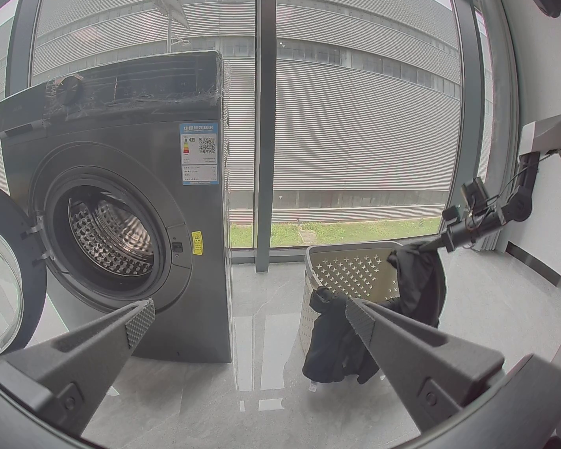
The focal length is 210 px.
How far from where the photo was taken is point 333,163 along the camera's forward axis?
1073 mm

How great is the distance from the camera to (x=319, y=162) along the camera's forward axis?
3.457ft

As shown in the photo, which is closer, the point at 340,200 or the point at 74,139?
the point at 74,139

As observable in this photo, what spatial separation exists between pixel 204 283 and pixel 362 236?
1141 mm

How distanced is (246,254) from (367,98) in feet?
3.566

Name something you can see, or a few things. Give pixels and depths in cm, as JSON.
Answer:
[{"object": "metal drum", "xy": [108, 235], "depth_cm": 46.9}]

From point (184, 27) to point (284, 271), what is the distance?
53.38 inches

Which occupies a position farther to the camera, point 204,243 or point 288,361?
point 288,361

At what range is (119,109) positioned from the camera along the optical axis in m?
0.242

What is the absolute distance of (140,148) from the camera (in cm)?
28.6

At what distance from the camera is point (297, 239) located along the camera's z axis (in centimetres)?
122.9

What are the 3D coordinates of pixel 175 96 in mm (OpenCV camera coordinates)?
(-163, -204, 259)

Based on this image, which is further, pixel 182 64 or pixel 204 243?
pixel 204 243

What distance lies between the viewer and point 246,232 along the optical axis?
112.7 centimetres

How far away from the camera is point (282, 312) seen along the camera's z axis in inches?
33.25

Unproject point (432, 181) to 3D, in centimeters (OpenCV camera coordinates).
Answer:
(109.0, -26.8, 128.8)

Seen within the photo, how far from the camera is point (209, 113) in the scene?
0.955ft

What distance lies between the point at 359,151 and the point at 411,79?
0.587 meters
